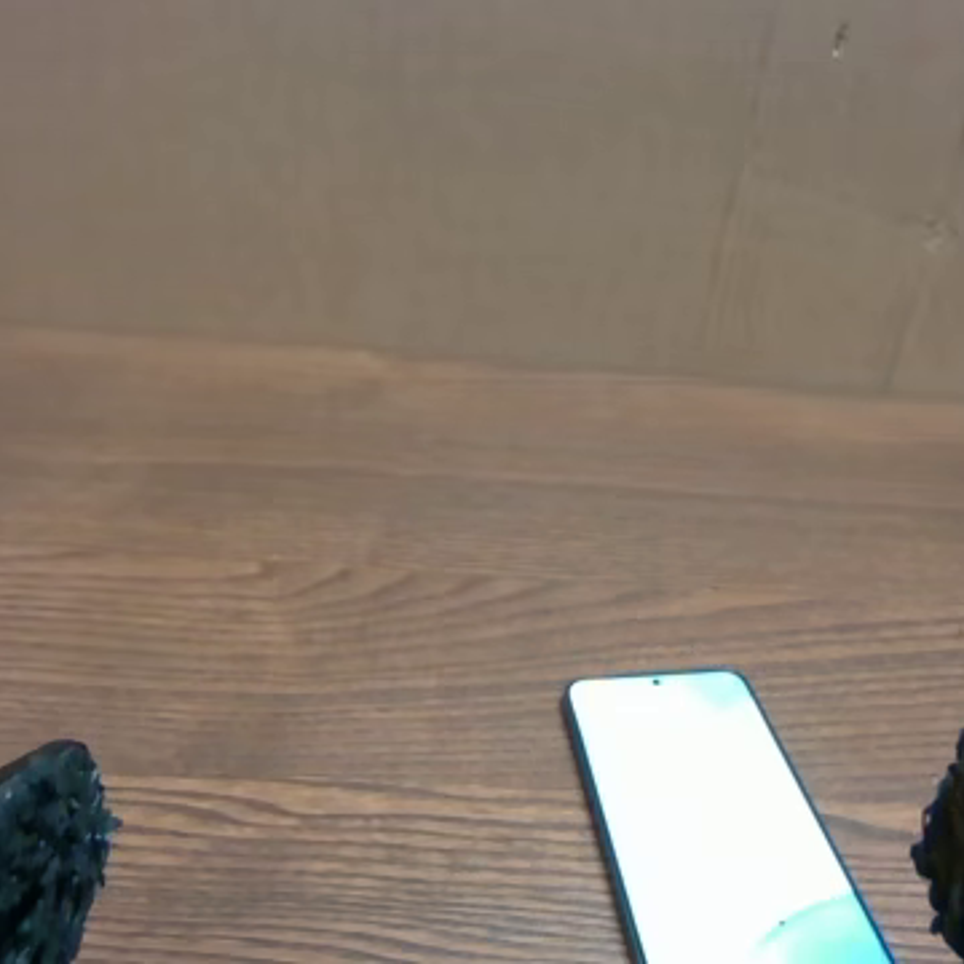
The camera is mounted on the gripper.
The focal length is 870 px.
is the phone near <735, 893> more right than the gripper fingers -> Yes.
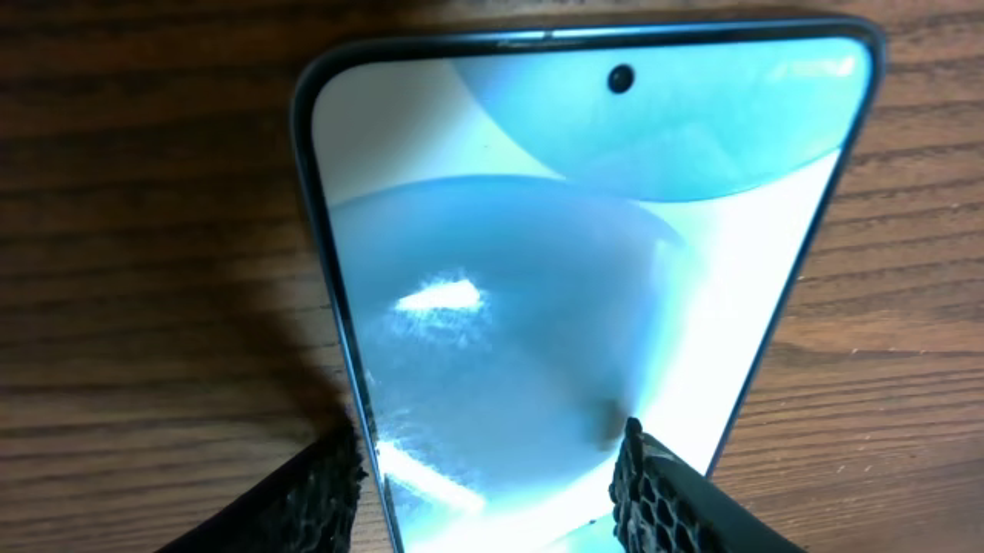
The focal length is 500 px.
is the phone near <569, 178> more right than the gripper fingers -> Yes.
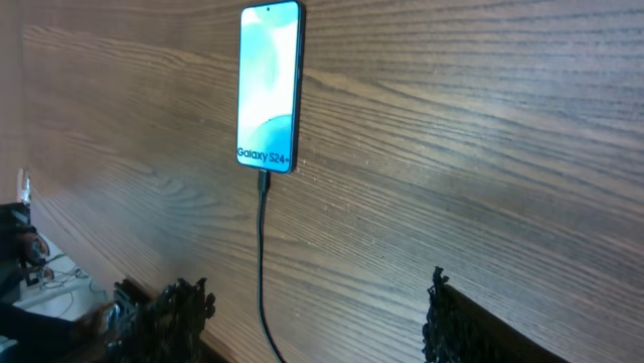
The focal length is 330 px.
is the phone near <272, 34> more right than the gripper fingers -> No.
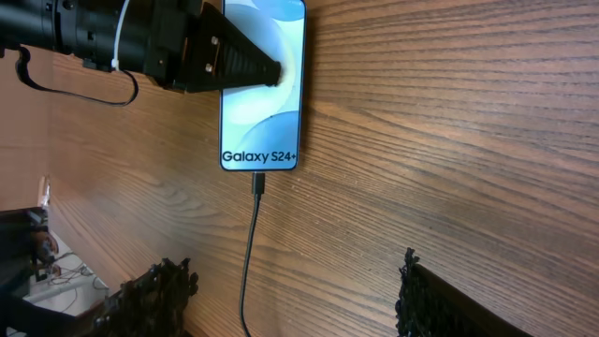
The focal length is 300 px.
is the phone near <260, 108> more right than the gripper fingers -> No.
